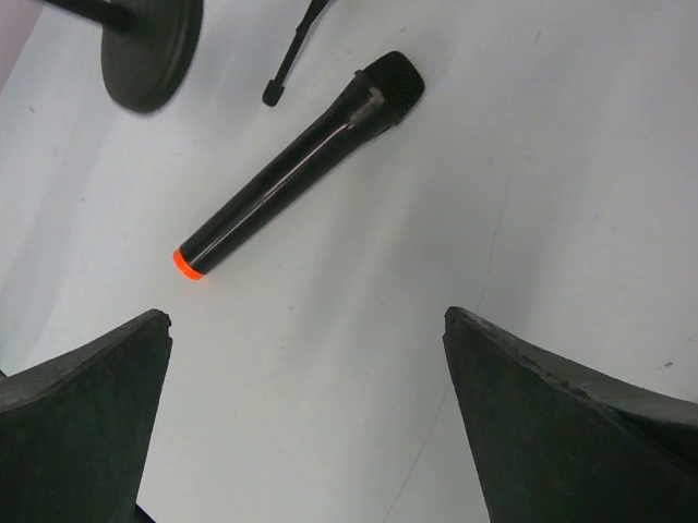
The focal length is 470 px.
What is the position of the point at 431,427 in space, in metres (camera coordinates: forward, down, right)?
(0.314, 0.110, 0.054)

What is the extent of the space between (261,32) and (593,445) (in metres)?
0.462

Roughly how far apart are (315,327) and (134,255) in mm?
207

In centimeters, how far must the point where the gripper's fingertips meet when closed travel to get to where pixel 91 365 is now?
6.9

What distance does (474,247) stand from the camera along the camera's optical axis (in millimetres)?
331

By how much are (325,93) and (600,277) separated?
25.4 cm

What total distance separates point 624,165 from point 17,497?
0.345m

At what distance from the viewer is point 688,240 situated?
0.951ft

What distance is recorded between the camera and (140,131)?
18.69 inches

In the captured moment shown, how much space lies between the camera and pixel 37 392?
7.7 centimetres

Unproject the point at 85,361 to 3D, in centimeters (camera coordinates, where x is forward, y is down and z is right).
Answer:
(9.3, 2.1, -5.5)

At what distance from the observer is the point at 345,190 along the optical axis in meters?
0.376

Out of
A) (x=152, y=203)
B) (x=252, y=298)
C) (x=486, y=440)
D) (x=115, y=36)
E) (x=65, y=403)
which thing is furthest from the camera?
(x=152, y=203)

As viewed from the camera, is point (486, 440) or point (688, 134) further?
point (688, 134)

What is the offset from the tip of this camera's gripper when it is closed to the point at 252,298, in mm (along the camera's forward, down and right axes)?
(234, 12, -67)

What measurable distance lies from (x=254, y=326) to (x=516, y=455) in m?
0.296

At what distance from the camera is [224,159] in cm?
42.6

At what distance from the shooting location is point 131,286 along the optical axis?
0.432m

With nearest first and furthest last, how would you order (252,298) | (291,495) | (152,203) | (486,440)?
(486,440) → (291,495) → (252,298) → (152,203)

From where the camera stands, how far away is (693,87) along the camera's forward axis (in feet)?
1.010

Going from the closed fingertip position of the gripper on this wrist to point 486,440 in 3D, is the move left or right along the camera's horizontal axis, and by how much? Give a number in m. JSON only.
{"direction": "right", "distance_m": 0.047}

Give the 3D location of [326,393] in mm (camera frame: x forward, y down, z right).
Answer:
(344, 97, -17)

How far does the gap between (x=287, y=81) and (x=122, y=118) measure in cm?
20.3

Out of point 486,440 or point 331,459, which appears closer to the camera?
point 486,440

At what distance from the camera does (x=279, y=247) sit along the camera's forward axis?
0.384 m

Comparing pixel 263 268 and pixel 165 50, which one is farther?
pixel 263 268

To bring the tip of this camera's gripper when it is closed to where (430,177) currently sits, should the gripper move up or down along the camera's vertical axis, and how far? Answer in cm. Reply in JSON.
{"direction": "up", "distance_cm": 8.0}
